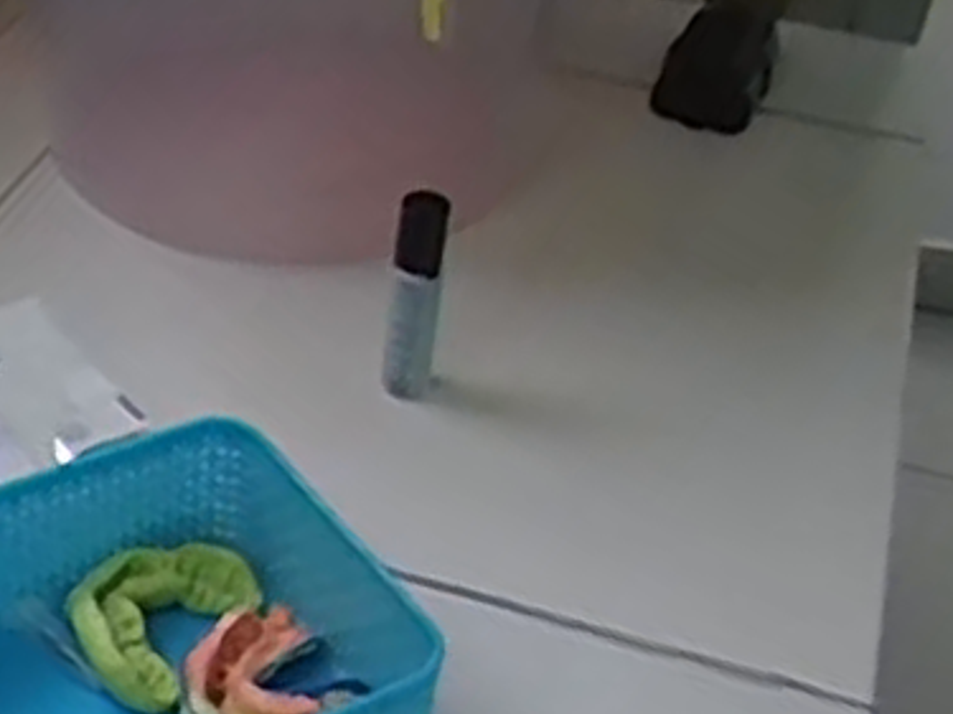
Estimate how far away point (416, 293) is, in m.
0.629
